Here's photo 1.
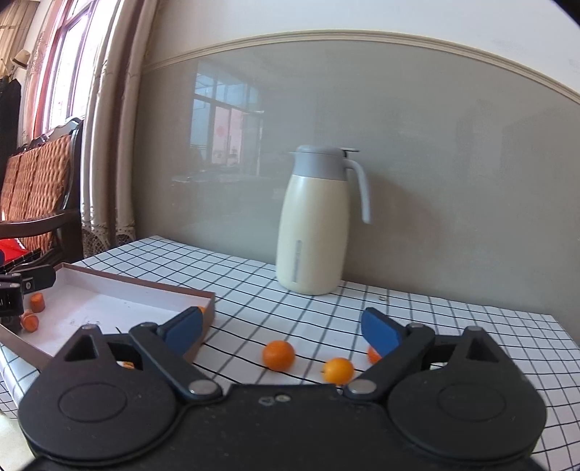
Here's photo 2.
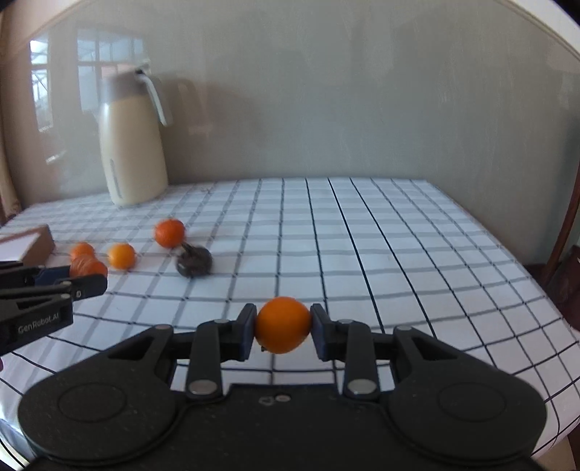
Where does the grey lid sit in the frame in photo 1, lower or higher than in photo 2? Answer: lower
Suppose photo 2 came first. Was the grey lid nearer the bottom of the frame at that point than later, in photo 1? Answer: no
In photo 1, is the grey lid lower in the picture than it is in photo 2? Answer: yes
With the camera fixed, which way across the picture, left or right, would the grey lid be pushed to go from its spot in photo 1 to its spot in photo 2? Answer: left
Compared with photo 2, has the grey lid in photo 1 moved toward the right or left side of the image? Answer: right
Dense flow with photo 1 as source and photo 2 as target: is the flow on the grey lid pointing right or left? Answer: left
